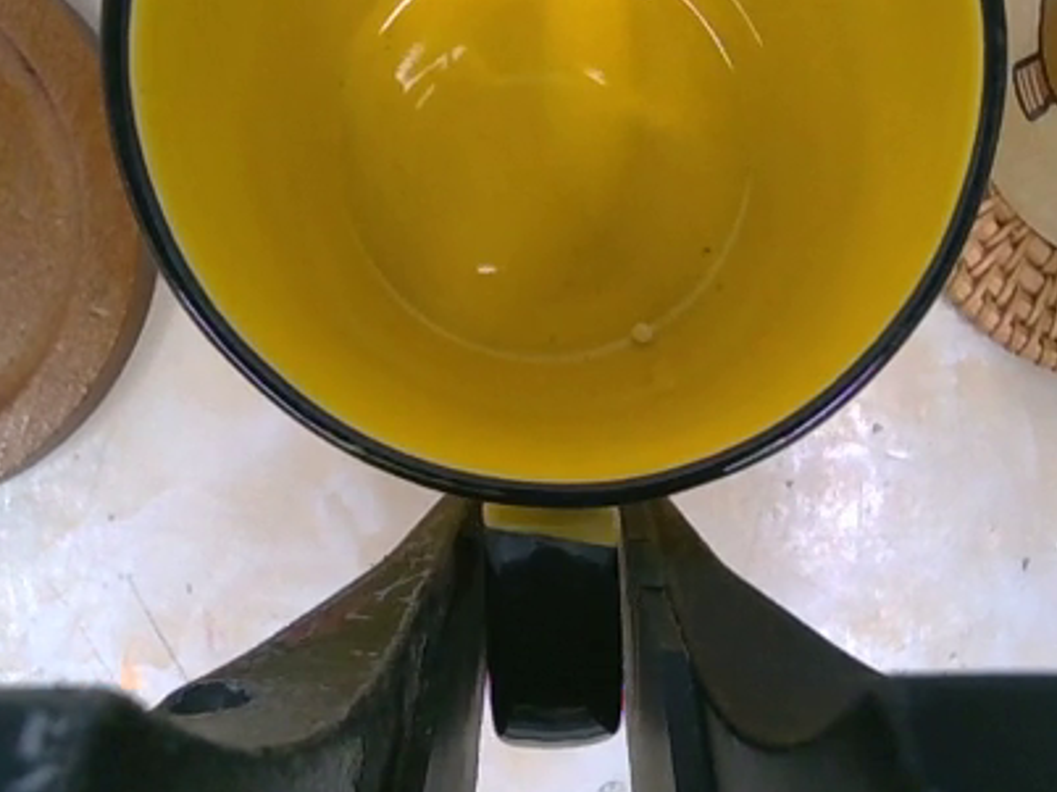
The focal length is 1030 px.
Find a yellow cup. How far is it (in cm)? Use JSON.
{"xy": [558, 61], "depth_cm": 14.5}
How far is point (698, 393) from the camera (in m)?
0.116
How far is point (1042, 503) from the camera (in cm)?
20.3
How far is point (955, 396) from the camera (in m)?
0.200
